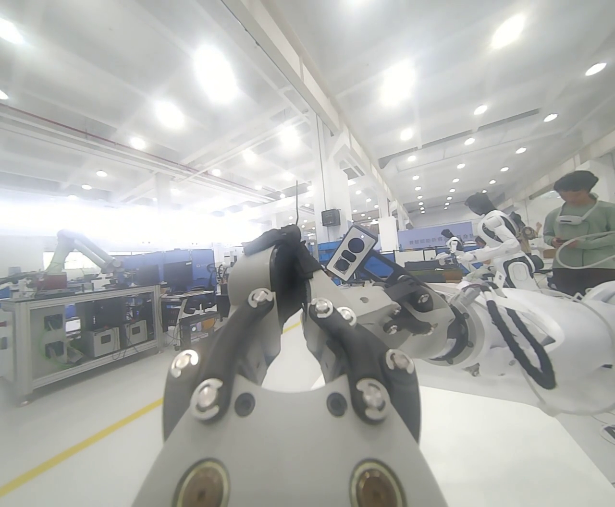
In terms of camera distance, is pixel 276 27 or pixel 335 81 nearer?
pixel 276 27

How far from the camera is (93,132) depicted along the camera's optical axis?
881.3cm

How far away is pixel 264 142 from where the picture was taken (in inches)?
377.00

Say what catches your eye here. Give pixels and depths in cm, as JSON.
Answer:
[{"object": "white table", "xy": [480, 431], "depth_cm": 49.0}]

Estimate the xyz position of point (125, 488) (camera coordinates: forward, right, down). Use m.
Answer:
(1.124, -0.893, 1.238)

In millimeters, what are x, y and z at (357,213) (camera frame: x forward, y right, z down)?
(12528, 3597, -2238)

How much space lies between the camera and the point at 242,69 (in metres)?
6.838

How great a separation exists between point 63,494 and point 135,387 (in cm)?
103.3

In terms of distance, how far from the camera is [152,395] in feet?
6.317

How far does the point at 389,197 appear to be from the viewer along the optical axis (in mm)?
12614

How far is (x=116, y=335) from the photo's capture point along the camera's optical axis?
100.80 inches

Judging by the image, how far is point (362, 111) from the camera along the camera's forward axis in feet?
27.048

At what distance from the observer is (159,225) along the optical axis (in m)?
10.140

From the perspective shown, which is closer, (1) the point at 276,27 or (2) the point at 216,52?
(1) the point at 276,27

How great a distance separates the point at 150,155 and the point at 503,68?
13951 mm

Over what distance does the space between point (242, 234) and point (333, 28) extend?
334.04 inches

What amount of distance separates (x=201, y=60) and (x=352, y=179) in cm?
842.5

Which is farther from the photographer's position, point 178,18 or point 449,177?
point 449,177
